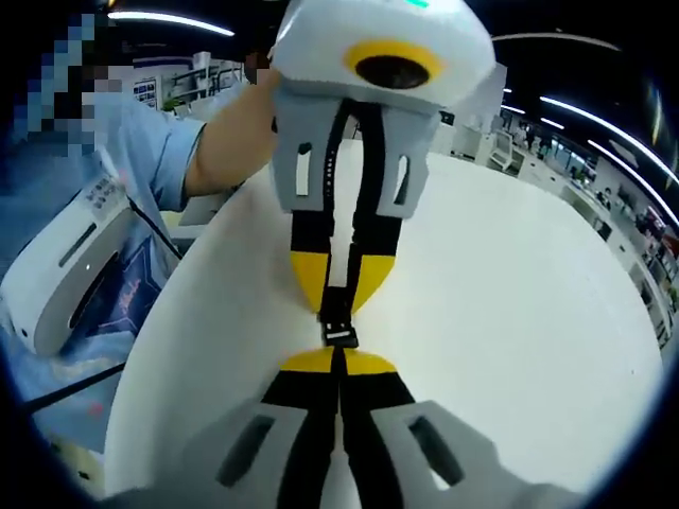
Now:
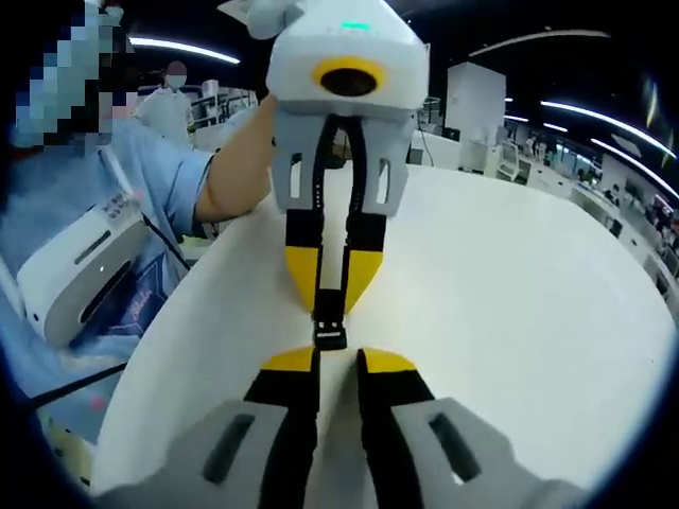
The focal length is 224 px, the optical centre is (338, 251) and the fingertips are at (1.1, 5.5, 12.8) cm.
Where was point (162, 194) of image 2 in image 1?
[149, 170]
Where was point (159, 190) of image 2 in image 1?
[146, 165]
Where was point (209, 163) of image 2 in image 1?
[200, 133]
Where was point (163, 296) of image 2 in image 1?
[153, 284]
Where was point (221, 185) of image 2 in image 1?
[211, 158]
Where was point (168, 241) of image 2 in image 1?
[156, 223]
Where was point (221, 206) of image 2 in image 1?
[210, 179]
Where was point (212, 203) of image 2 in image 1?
[201, 176]
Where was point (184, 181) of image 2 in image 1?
[172, 154]
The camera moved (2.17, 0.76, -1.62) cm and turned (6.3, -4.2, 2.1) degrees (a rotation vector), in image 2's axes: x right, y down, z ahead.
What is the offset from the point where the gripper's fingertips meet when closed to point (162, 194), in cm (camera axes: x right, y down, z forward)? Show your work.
Same point in image 1: (149, 170)
Lens distortion: too large to triangulate
Estimated depth ≈ 20.1 cm
Right of the camera ≈ -21.2 cm
Down from the camera ≈ -6.9 cm
Offset = (right, down, depth) − fingertips = (-21.2, -6.9, 20.1) − (1.1, 5.5, 12.8) = (-22.3, -12.4, 7.3) cm
Would the fingertips close on that exact spot? no
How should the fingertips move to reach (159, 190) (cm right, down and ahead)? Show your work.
Same point in image 1: (146, 165)
Lens distortion: too large to triangulate
Estimated depth ≈ 19.5 cm
Right of the camera ≈ -21.3 cm
Down from the camera ≈ -7.3 cm
Offset = (right, down, depth) − fingertips = (-21.3, -7.3, 19.5) − (1.1, 5.5, 12.8) = (-22.4, -12.8, 6.7) cm
Would the fingertips close on that exact spot? no
